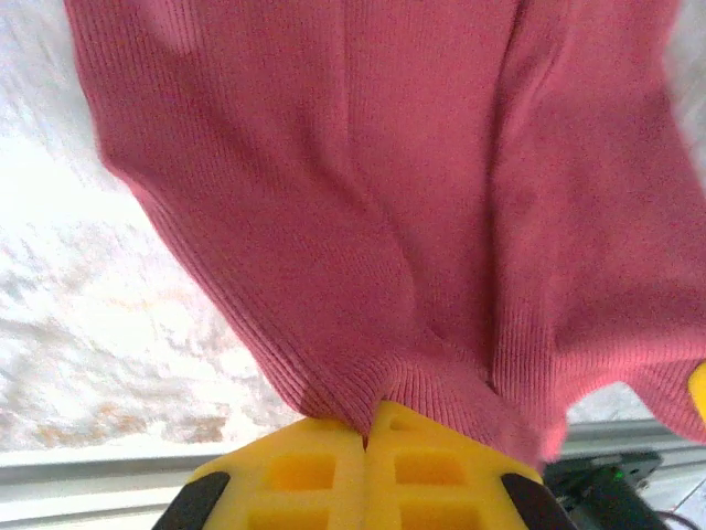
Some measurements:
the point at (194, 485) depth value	60 millimeters
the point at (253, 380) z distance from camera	186 millimeters
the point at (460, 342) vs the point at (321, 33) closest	the point at (321, 33)
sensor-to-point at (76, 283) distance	137 millimeters
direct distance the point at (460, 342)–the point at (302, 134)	101 millimeters
